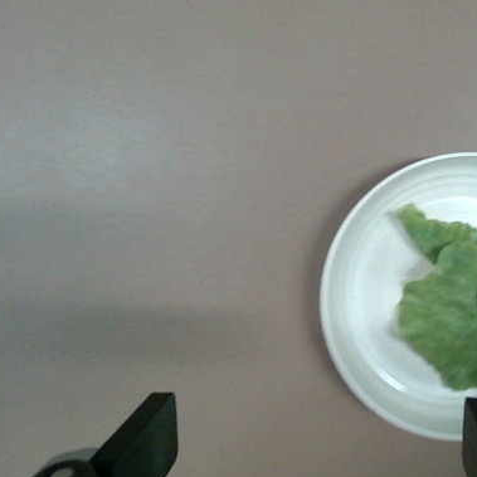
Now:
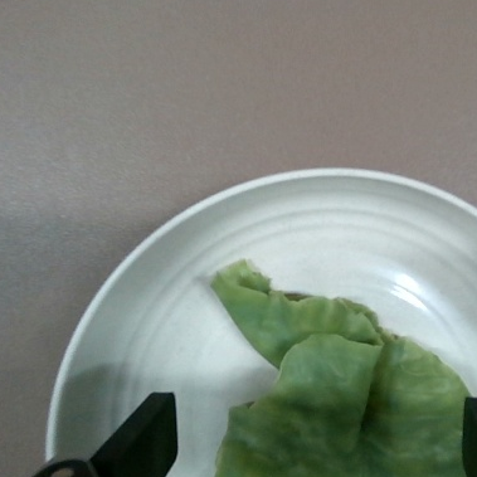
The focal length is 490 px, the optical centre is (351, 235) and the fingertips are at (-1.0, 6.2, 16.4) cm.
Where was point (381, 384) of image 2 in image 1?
out of view
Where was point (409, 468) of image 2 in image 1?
out of view
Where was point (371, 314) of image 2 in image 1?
out of view
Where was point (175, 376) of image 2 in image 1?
[374, 266]
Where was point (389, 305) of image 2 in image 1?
out of view
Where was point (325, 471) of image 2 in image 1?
[458, 316]
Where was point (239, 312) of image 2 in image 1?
[413, 231]
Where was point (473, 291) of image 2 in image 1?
out of view
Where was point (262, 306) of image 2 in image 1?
[425, 227]
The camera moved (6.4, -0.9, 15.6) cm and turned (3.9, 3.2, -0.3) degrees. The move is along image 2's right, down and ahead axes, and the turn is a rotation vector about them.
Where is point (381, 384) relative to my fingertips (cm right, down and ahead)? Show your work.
Match in image 1: out of view, so can't triangulate
Estimated depth ≈ 18.3 cm
Right of the camera = (x - centre x) × depth / focal length = (381 - 351) × 18.3 / 490 = 1.1 cm
Down from the camera = (y - centre y) × depth / focal length = (384 - 235) × 18.3 / 490 = 5.6 cm
From the fingertips = (right, down, depth) - fingertips = (1.1, 5.6, 18.3) - (-1.0, 6.2, 16.4) = (2.1, -0.6, 1.9) cm
Between the fingers? no
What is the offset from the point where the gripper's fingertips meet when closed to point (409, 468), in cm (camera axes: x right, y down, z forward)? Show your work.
Match in image 1: out of view, so can't triangulate
Estimated depth ≈ 18.5 cm
Right of the camera = (x - centre x) × depth / focal length = (409 - 351) × 18.5 / 490 = 2.2 cm
Down from the camera = (y - centre y) × depth / focal length = (468 - 235) × 18.5 / 490 = 8.8 cm
From the fingertips = (right, down, depth) - fingertips = (2.2, 8.8, 18.5) - (-1.0, 6.2, 16.4) = (3.2, 2.6, 2.1) cm
Between the fingers? no
